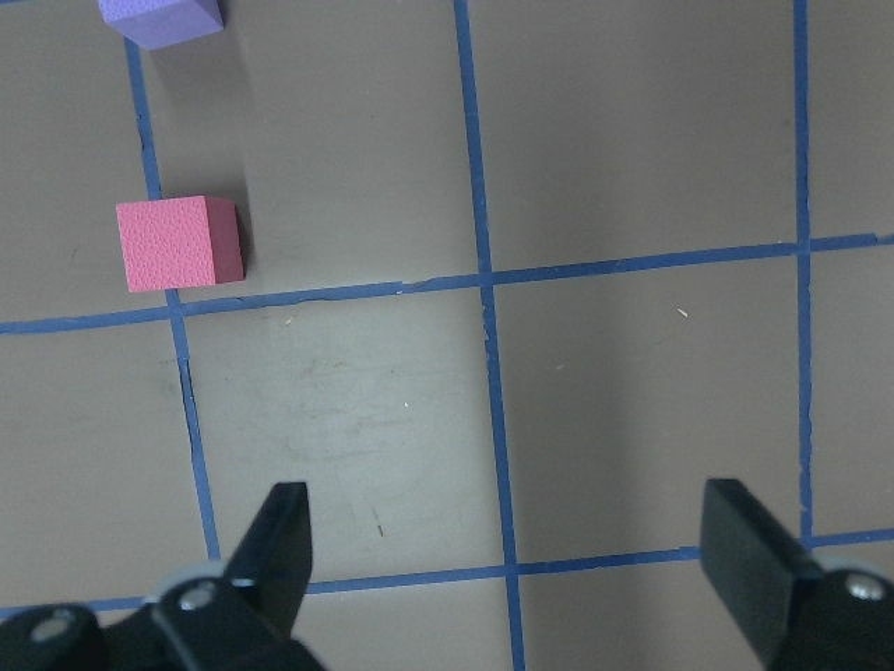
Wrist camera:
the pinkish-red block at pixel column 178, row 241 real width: 78 mm.
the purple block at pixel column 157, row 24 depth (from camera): 433 mm.
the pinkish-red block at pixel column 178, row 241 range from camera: 434 mm.
